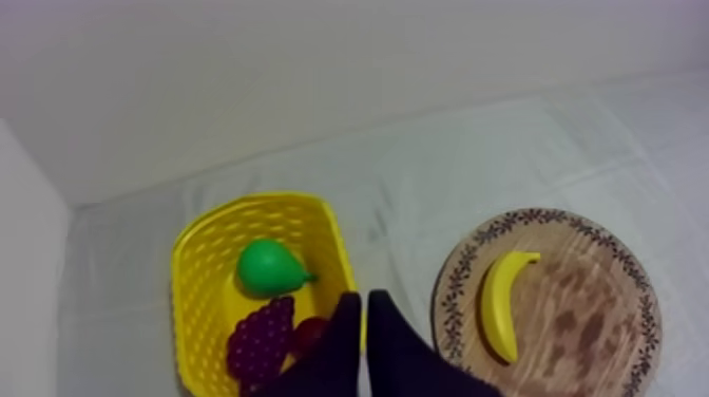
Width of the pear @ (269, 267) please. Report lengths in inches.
3.0 inches

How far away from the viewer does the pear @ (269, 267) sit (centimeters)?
48.2 centimeters

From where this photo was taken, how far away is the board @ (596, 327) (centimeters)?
43.4 centimeters

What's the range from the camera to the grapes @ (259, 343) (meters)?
0.436 meters

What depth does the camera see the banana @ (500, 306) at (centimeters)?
44.2 centimeters

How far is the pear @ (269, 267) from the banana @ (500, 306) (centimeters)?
27.8 centimeters

